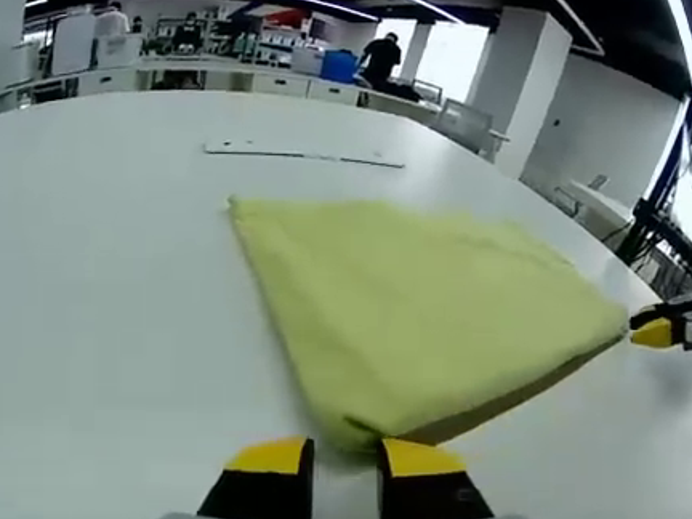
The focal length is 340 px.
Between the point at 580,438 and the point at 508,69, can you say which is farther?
the point at 508,69

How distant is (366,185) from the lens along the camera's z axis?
1.254 ft

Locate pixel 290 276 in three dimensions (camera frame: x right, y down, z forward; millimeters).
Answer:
(-32, 10, 196)

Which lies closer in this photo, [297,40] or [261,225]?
[261,225]

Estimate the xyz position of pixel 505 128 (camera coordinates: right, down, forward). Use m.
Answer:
(2.046, -1.740, 3.819)

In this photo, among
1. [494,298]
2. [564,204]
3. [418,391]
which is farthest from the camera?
[564,204]

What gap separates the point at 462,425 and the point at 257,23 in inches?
251.90

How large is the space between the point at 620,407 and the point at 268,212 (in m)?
0.316

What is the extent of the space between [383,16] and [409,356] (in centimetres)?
806.5

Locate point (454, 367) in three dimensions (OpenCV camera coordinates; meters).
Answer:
(0.057, 0.055, 0.164)

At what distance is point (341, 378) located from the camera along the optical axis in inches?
5.50

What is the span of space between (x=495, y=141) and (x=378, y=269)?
3.910 meters

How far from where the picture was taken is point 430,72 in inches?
214.63

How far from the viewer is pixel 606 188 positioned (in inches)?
143.27

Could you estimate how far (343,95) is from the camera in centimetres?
233.1

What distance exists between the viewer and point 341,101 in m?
2.349

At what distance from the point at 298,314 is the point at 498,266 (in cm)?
19.9

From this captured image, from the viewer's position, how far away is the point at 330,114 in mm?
771

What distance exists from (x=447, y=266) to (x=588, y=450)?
0.170 meters

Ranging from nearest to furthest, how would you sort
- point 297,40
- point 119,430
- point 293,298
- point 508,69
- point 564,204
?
point 119,430 < point 293,298 < point 564,204 < point 508,69 < point 297,40

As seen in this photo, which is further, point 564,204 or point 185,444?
point 564,204

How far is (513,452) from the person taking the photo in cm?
13.1

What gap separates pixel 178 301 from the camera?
0.162 m
